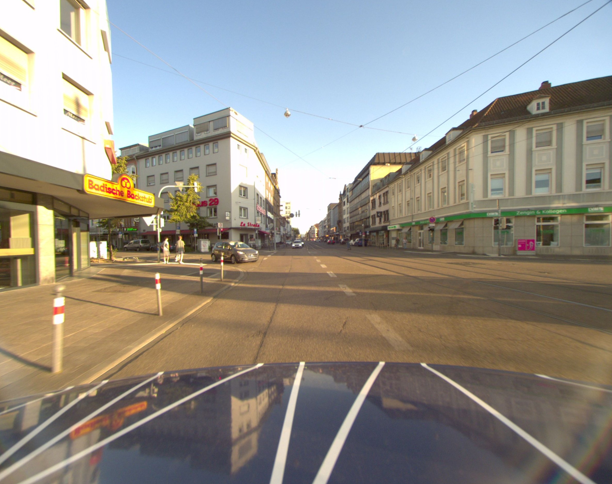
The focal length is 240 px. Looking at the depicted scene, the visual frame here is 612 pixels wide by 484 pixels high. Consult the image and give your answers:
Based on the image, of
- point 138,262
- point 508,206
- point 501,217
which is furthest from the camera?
point 508,206

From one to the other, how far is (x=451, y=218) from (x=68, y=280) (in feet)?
92.9

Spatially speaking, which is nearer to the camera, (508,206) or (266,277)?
(266,277)

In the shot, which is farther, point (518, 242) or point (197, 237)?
point (197, 237)

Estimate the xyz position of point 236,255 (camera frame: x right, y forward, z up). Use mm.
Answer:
(-4363, 14617, -838)

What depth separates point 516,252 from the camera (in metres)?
20.3

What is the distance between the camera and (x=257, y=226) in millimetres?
35114

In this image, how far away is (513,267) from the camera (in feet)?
39.3

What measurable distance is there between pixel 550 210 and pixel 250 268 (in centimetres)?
2370

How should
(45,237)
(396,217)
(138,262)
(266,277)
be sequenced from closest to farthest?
(45,237), (266,277), (138,262), (396,217)

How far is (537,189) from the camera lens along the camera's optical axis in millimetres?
19983

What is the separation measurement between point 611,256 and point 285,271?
24.5 metres

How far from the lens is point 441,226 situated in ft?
85.0

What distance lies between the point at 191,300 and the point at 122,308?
1.52 m

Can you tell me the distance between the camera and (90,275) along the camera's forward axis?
9549 mm

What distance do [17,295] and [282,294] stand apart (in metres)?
6.90

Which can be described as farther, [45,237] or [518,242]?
[518,242]

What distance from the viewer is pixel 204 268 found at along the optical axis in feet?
44.4

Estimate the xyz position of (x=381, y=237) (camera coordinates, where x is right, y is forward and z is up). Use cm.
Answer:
(1517, 4783, 83)

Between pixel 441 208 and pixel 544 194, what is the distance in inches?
329

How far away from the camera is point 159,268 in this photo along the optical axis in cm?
1286

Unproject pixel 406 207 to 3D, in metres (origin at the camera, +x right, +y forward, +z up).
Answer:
(14.97, 35.44, 5.16)

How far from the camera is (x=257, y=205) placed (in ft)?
128
